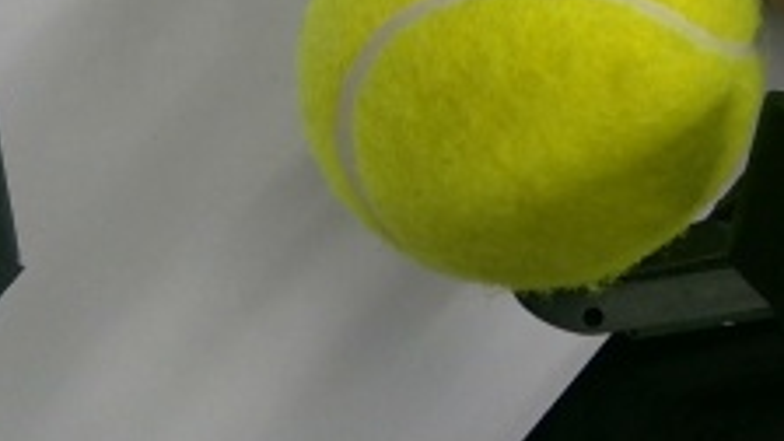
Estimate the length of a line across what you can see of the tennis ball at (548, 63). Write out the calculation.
True size ~ 5.9 cm
Edge pixels: (299, 63), (757, 63)
Size in pixels = 757 - 299 = 458 px
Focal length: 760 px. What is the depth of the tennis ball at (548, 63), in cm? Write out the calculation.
Depth = focal length * true size / size in pixels = 760 * 5.9 / 458 = 9.8 cm
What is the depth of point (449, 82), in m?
0.093
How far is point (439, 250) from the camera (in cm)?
10.5
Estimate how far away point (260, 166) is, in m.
0.187
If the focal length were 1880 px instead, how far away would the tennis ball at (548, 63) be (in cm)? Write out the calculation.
Depth = focal length * true size / size in pixels = 1880 * 5.9 / 458 = 24.2 cm
